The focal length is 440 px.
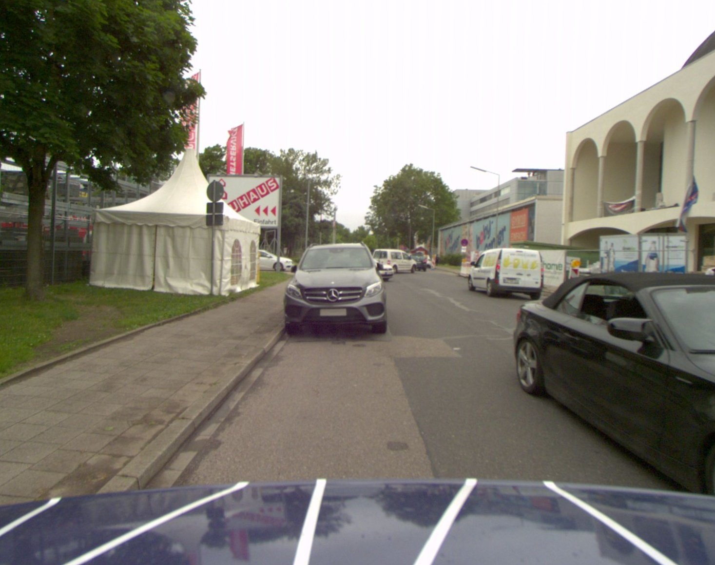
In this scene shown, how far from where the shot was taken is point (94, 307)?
1007cm

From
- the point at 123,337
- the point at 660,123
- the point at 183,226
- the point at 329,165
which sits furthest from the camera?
the point at 329,165

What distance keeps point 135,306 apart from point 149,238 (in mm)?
3014

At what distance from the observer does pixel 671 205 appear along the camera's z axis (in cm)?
2806

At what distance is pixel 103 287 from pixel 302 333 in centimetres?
774

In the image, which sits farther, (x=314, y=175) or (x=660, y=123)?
(x=314, y=175)

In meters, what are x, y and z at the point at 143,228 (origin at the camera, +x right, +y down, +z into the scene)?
(-6.33, -1.55, 12.36)

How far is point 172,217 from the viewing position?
12310mm

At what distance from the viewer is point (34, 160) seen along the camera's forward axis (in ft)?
26.4

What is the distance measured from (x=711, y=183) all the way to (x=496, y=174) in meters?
14.5

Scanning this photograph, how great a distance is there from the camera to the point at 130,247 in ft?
40.8

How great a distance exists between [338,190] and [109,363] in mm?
73043

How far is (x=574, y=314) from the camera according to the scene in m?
5.05

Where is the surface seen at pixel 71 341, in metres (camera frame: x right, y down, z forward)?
(-4.65, 0.95, 6.84)

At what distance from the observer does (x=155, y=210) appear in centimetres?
1263

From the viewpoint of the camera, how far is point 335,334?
9187 mm

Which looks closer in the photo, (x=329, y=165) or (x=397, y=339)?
(x=397, y=339)

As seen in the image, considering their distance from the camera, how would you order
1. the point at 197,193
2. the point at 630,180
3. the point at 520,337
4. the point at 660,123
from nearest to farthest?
the point at 520,337
the point at 197,193
the point at 660,123
the point at 630,180

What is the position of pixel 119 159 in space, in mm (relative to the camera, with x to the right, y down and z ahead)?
(-4163, -2128, 7236)

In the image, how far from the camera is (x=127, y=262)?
1249cm

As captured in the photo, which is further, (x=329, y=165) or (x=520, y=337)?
(x=329, y=165)

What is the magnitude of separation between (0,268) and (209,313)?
553cm

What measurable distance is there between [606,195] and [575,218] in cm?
289
